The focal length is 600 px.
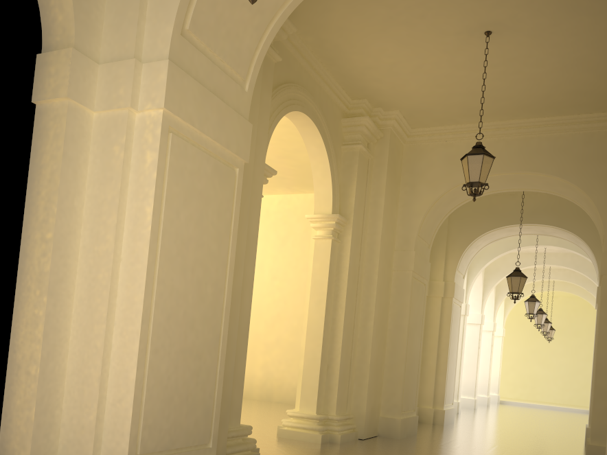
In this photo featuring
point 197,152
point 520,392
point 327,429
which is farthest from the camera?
point 520,392

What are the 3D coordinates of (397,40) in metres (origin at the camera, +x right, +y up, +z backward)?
(1.45, 2.87, -10.06)

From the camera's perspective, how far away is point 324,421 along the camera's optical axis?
11.0 meters

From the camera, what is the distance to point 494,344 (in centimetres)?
3189

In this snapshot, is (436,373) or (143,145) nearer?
(143,145)

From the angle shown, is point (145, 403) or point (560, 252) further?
point (560, 252)

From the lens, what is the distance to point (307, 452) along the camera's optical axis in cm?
929

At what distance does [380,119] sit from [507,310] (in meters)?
22.4

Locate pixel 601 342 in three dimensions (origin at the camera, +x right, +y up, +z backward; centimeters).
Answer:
(551, -213, -1110)

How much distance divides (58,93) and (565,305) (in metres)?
35.8

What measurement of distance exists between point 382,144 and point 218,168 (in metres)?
7.12

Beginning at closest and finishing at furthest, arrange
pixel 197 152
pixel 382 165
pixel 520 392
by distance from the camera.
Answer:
pixel 197 152
pixel 382 165
pixel 520 392

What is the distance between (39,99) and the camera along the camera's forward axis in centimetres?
546

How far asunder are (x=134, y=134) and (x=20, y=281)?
164 cm

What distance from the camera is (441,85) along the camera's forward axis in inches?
449

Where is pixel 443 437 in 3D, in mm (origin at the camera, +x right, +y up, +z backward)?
(3198, -4743, -13205)

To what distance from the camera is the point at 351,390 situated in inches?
460

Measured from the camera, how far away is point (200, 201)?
19.3 ft

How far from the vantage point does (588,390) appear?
113ft

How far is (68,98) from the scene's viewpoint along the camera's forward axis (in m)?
5.35

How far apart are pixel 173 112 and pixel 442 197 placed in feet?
28.8

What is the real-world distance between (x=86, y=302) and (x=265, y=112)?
434 centimetres

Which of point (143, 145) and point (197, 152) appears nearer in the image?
point (143, 145)
